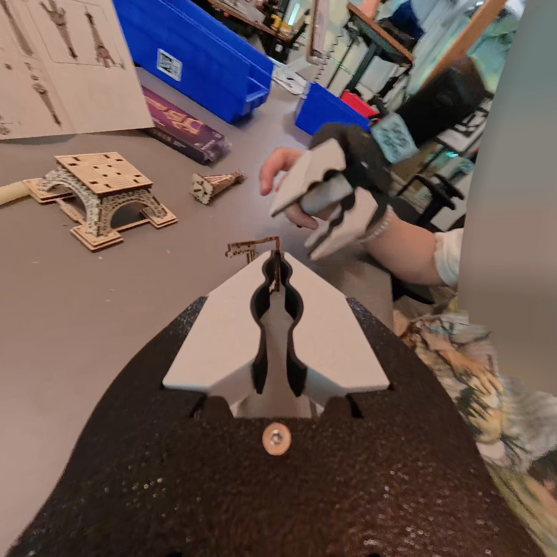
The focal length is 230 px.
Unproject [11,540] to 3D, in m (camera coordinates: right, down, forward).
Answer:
(-0.110, 0.108, 0.096)

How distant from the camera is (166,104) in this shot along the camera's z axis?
35.2cm

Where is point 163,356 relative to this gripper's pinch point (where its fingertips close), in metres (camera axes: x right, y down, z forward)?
(-0.036, 0.038, -0.081)

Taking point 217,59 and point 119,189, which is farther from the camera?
point 217,59

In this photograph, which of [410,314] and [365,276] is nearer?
[365,276]

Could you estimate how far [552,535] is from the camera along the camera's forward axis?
0.586 feet

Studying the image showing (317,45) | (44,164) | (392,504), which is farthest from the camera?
(317,45)

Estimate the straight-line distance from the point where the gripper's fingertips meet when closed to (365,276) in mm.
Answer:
249

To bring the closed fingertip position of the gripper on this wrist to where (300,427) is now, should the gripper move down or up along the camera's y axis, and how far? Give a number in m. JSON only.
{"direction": "down", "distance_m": 0.048}

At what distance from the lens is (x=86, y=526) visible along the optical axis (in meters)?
0.04

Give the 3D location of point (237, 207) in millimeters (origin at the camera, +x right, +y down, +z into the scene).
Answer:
(-55, -95, 313)

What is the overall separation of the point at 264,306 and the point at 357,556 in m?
0.08

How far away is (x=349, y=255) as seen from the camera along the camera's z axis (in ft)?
1.25

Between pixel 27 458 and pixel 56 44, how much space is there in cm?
34.1

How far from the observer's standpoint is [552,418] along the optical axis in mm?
206

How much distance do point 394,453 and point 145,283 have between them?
19.6 centimetres

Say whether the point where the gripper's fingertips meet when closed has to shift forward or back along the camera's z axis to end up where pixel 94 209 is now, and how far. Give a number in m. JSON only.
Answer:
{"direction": "forward", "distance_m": 0.029}

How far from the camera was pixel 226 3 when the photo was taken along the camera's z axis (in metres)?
2.53

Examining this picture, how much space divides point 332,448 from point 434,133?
24.9cm

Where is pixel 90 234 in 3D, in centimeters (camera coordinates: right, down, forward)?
(-14.9, -3.5, 18.5)

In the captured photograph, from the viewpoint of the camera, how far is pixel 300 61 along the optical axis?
3.289 ft

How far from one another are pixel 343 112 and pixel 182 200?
651mm

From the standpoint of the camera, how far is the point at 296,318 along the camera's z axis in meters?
0.10

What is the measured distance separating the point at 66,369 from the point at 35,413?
0.075 ft

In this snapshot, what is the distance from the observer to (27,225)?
0.17m

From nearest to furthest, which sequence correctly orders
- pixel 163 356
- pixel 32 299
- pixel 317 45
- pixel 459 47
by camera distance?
pixel 163 356 → pixel 32 299 → pixel 317 45 → pixel 459 47

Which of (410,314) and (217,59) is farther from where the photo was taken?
(410,314)
